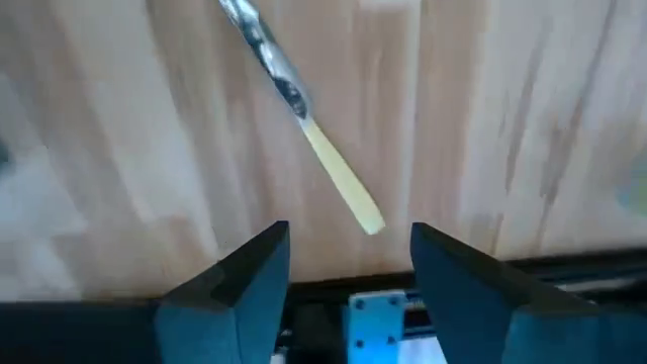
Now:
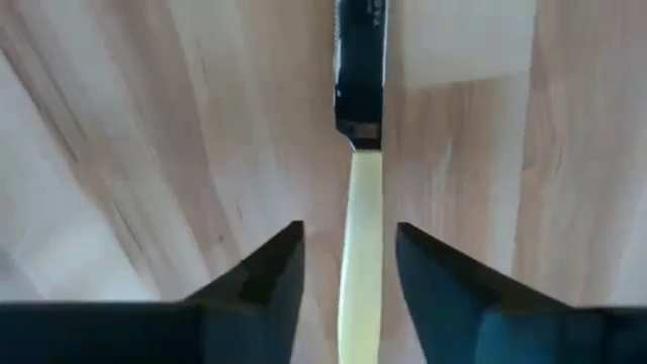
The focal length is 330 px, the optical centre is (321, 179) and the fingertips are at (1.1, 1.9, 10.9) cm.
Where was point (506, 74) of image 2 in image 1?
[407, 5]
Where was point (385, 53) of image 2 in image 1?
out of view
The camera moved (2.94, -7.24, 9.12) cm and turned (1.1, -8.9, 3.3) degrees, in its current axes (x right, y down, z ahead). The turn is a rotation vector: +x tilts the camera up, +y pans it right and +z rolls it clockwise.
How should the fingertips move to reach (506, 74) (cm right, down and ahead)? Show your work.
In image 1: (407, 5)
Lens distortion: small
Corrected for the turn = (407, 5) rotated by (-1.1, 8.9, -3.3) degrees = (453, -2)
Shift in y = -2 - 74 = -76 px
Pixels from centre = -2 - 179 = -181 px
Depth = (focal length * move down - pixels from centre * move ahead) / shift = (330 * (-7.24) - (-181) * 9.12) / (-76) = (-2389.2 - (-1650.72)) / (-76) = -738.48 / (-76) = 9.7 cm
Right of the camera = (x - centre x) * depth / focal length = (506 - 321) * 9.7 / 330 = 5.4 cm
Down from the camera = (y - centre y) * depth / focal length = (74 - 179) * 9.7 / 330 = -3.1 cm
Offset = (right, down, depth) - fingertips = (5.4, -3.1, 9.7) - (1.1, 1.9, 10.9) = (4.3, -5.0, -1.2) cm
If I closed now, would that point be between the fingertips? no
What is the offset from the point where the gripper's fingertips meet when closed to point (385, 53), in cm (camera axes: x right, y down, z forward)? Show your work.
In image 1: out of view, so can't triangulate
Estimated depth: about 10.1 cm
Right of the camera = (x - centre x) * depth / focal length = (385 - 321) * 10.1 / 330 = 2.0 cm
Down from the camera = (y - centre y) * depth / focal length = (53 - 179) * 10.1 / 330 = -3.9 cm
Offset = (right, down, depth) - fingertips = (2.0, -3.9, 10.1) - (1.1, 1.9, 10.9) = (0.9, -5.8, -0.8) cm
If I closed now, would that point be between the fingertips? no
